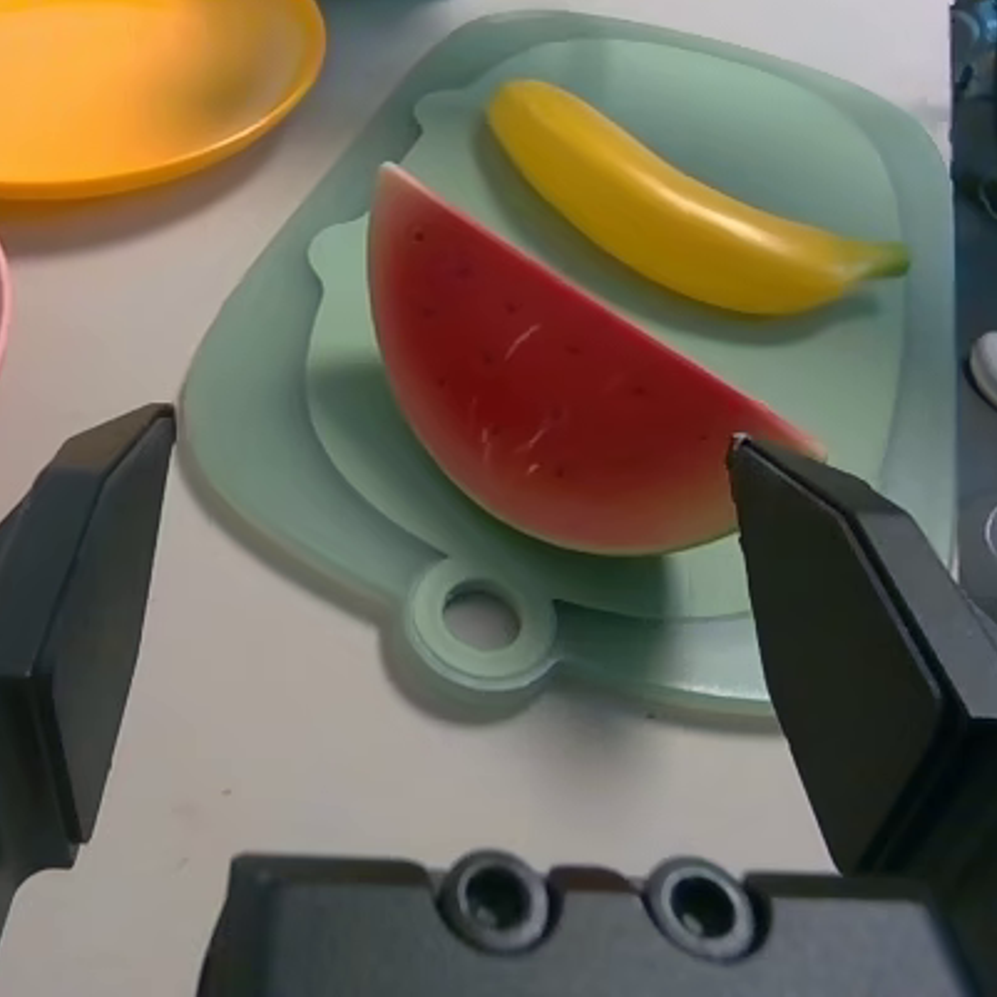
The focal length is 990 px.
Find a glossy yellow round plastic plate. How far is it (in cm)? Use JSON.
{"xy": [103, 58], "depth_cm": 40.8}
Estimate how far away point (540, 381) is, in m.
0.233
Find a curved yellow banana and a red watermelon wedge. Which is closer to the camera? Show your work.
Curved yellow banana: at (737, 257), depth ≈ 32.3 cm
Red watermelon wedge: at (588, 436), depth ≈ 22.7 cm
Depths: 22.7 < 32.3
Answer: red watermelon wedge
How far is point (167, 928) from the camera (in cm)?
19.9
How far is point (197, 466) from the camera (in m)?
0.278
